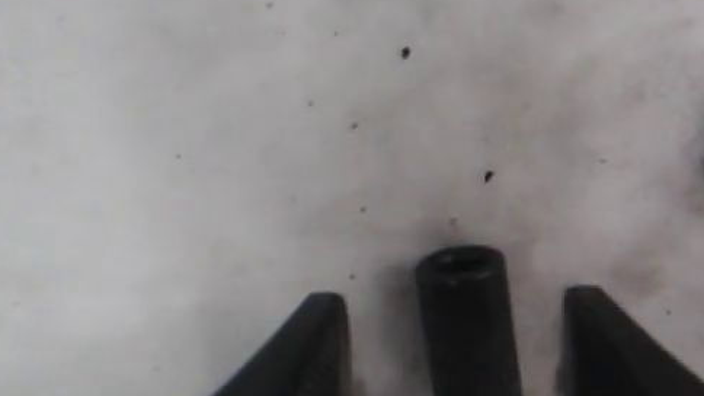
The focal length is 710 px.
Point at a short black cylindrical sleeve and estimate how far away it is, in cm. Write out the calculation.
Position in the image: (469, 342)
Opposite edges: (426, 351), (515, 339)
Size in pixels = sqrt((515 - 426)^2 + (351 - 339)^2) = 90 px
Physical size: about 1.7 cm
Depth = focal length * physical size / size in pixels = 710 * 1.7 / 90 = 13.4 cm
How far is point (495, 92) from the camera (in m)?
0.144
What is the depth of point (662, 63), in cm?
14.9
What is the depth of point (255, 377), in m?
0.089
